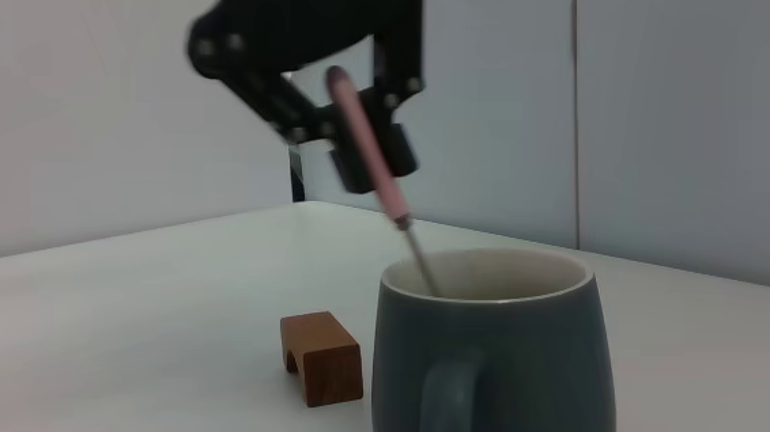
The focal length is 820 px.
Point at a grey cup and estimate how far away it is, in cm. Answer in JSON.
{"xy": [493, 405], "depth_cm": 26.9}
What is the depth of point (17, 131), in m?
0.828
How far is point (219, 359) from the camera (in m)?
0.490
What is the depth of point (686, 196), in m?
0.595
